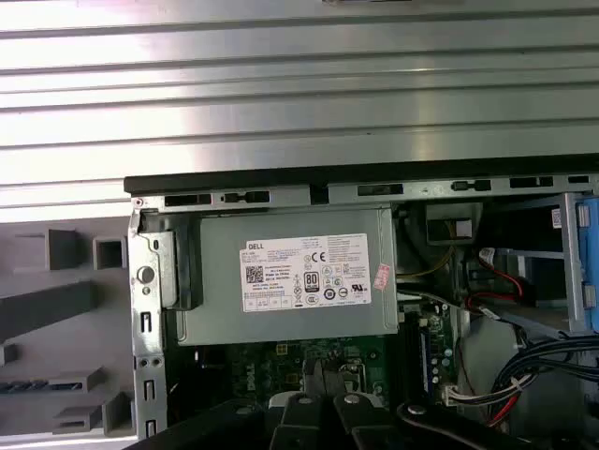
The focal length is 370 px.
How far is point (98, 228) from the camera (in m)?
0.374
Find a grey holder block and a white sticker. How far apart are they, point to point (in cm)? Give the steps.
Grey holder block: at (78, 419), depth ~ 34.4 cm
White sticker: at (314, 271), depth ~ 22.4 cm
Offset across the image ~ 26.5 cm
Depth offset = 34.4 - 22.4 = 12.0 cm
Straight-line distance = sqrt(offset across the image**2 + depth offset**2) = sqrt(26.5**2 + 12.0**2) = 29.1 cm
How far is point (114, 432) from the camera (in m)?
0.330
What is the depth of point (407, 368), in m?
0.358
